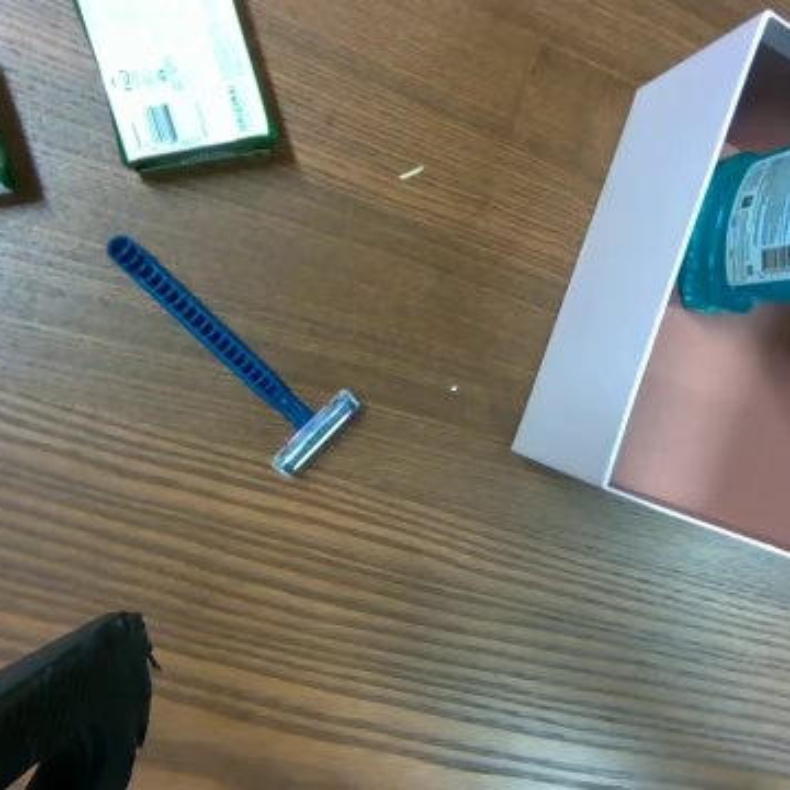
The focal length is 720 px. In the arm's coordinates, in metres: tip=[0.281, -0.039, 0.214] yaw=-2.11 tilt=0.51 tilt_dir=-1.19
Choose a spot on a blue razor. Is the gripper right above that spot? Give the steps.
Blue razor: pixel (321, 426)
Where the gripper would land: (324, 447)
Offset right in the picture ≈ -0.002 m
Offset up in the picture ≈ 0.008 m
Picture right, in the arm's axes = (cos(yaw), sin(yaw)) = (cos(-2.11), sin(-2.11)) = (-0.513, -0.858)
Picture up, in the arm's axes = (-sin(yaw), cos(yaw)) = (0.858, -0.513)
Move = offset right * picture right + offset up * picture up = -0.002 * (-0.513, -0.858) + 0.008 * (0.858, -0.513) = (0.008, -0.002) m
New position = tip + move = (0.281, -0.039) + (0.008, -0.002) = (0.289, -0.041) m
Length of the move = sqrt(0.008^2 + (-0.002)^2) = 0.008 m
Lined up (within 0.02 m)? 0.008 < 0.02, so yes
